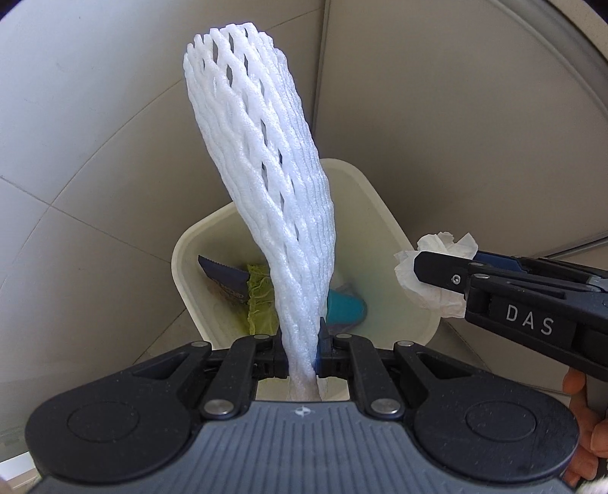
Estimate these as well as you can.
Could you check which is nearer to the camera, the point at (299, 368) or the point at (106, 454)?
point at (106, 454)
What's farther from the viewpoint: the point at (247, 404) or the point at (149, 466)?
point at (247, 404)
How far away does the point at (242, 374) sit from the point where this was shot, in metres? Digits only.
0.075
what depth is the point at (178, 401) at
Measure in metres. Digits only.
0.061
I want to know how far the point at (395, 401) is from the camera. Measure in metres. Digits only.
0.063
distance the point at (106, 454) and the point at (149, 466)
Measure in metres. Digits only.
0.011
